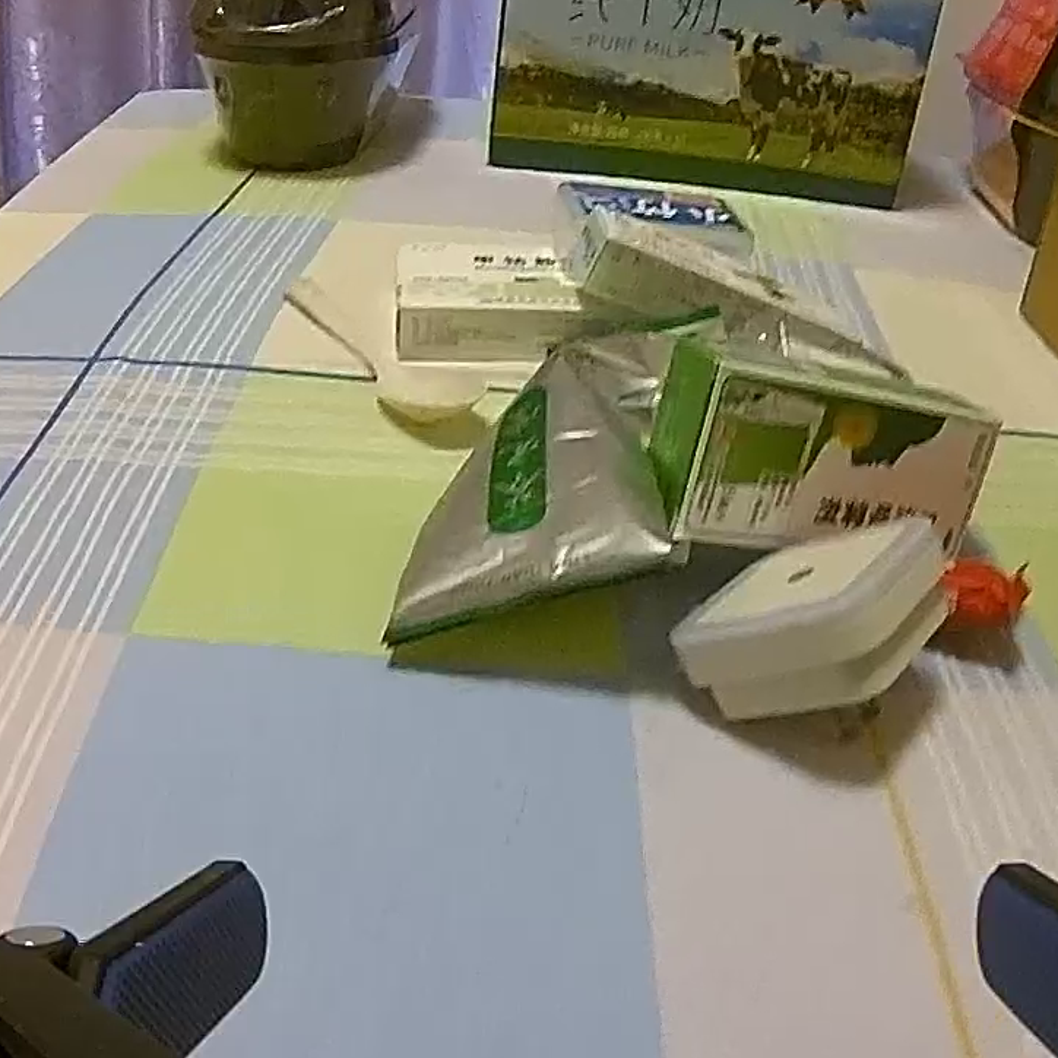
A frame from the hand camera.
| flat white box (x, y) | (x=485, y=301) |
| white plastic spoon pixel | (x=412, y=389) |
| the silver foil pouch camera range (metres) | 0.312 |
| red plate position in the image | Red plate not visible. |
